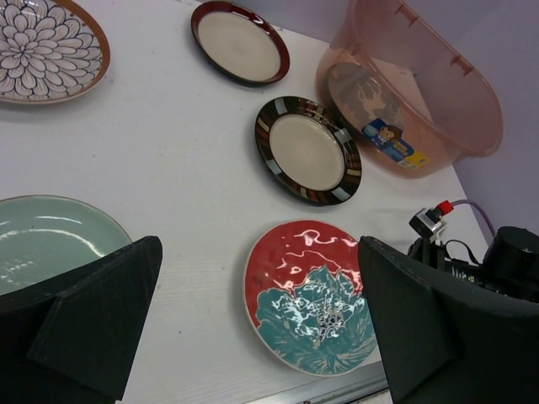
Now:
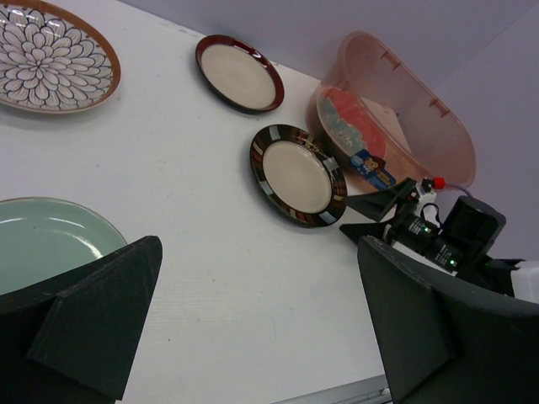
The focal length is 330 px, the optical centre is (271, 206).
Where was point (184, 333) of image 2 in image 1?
[195, 325]
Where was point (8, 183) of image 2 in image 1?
[3, 182]
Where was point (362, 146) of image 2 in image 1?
[376, 115]
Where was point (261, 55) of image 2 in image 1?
[263, 21]
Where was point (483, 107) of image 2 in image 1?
[513, 60]
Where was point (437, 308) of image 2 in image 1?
on the gripper
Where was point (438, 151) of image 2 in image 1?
[460, 114]
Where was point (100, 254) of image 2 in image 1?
[101, 252]
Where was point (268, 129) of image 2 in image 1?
[273, 102]
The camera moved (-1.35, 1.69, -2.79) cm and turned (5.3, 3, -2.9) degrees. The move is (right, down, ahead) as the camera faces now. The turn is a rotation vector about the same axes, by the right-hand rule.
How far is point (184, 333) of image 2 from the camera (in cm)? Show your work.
Match in image 1: (195, 325)
Lens distortion: small
Corrected for the turn = (195, 325) rotated by (-5.3, -3, 2.9) degrees = (166, 358)
Disparity in y = 358 - 333 = 25 px
Pixels from centre = 358 - 206 = 152 px
Depth = (focal length * move down - pixels from centre * move ahead) / disparity = (330 * 1.69 - 152 * (-2.79)) / 25 = (557.7 - (-424.08)) / 25 = 981.78 / 25 = 39.3 cm
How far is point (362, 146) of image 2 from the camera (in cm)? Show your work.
Match in image 1: (376, 115)
Lens distortion: small
Corrected for the turn = (376, 115) rotated by (-5.3, -3, 2.9) degrees = (359, 153)
Disparity in y = 153 - 146 = 7 px, too small to triangulate
Estimated depth ~ 64.0 cm
